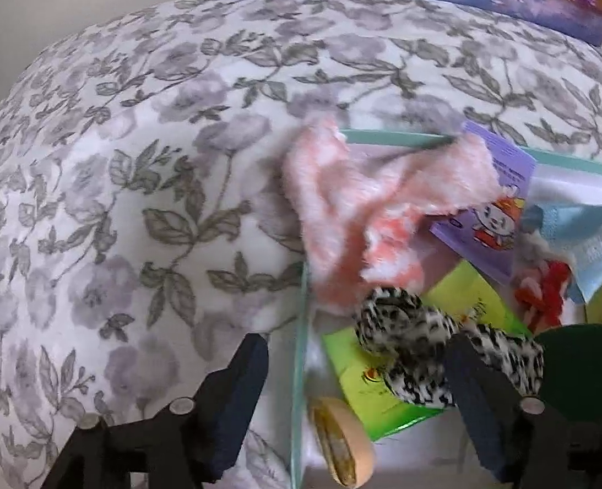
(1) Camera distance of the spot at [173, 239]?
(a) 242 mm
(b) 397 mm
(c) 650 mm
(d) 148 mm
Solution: (a)
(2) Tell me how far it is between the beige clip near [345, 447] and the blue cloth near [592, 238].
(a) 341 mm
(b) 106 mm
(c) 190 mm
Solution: (c)
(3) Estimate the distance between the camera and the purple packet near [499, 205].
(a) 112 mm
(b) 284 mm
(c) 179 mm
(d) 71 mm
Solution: (c)
